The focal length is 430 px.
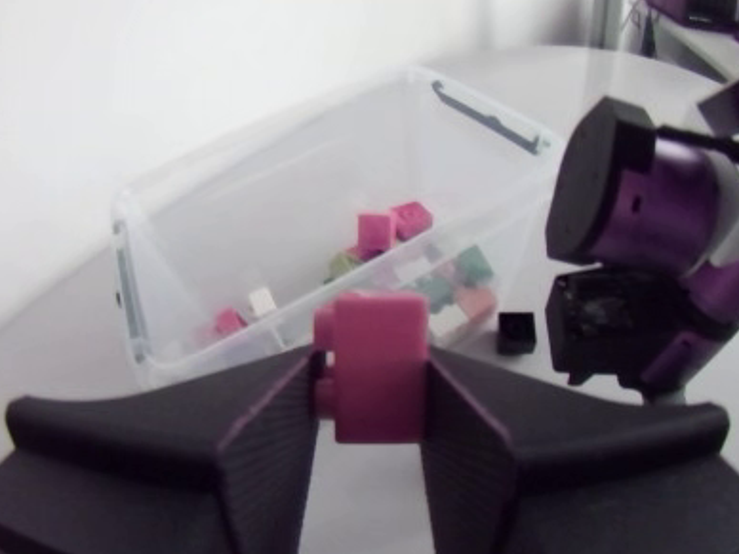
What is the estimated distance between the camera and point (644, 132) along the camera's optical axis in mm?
117

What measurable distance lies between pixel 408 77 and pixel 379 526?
364mm

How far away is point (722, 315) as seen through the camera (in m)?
0.148

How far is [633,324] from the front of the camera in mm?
173

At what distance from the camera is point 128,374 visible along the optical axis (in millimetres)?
387

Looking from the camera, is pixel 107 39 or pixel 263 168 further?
pixel 107 39

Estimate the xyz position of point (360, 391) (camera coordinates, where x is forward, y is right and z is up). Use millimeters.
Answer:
(94, -2, -26)

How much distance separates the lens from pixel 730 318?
0.147 meters

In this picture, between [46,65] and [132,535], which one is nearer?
[132,535]

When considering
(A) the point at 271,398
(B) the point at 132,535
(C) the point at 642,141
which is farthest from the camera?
(C) the point at 642,141

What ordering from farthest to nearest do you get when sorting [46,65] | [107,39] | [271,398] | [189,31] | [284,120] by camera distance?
[189,31], [107,39], [46,65], [284,120], [271,398]

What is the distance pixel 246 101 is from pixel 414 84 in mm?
323

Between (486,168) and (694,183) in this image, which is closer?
(694,183)

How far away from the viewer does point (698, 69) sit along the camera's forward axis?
2.991 feet

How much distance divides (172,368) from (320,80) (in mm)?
579

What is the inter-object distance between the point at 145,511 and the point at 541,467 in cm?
4.0

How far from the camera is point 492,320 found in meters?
0.379

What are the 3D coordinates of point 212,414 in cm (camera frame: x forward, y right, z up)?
(5.3, -2.1, -1.9)

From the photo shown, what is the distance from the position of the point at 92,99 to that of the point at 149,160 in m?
0.122

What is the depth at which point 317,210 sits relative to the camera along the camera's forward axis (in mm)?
381

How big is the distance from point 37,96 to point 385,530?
558 mm

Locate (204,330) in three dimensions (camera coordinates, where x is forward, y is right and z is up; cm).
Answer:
(34.1, -13.7, -4.6)

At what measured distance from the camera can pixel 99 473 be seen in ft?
0.125
